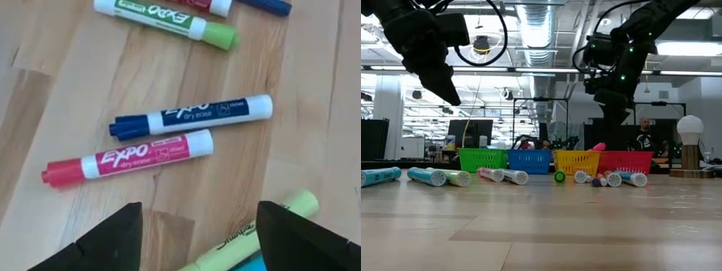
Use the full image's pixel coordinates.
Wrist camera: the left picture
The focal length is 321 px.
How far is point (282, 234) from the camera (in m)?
0.087
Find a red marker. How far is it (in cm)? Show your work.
Pixel: (130, 158)
Edges: (41, 178), (212, 141)
Apparent span = √((212 − 41)² + (178 − 141)²) = 175 px
True span ≈ 12.0 cm
Depth = focal length × true span ÷ apparent span = 321 × 12.0 ÷ 175 = 22.0 cm
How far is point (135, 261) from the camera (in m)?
0.092
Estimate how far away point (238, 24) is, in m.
0.276
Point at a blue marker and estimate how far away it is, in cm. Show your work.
Pixel: (191, 114)
Edges: (109, 130), (273, 105)
Apparent span = √((273 − 109)² + (130 − 105)²) = 166 px
True span ≈ 12.3 cm
Depth = focal length × true span ÷ apparent span = 321 × 12.3 ÷ 166 = 23.8 cm
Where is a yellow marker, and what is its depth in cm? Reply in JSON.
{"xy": [240, 247], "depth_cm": 20.8}
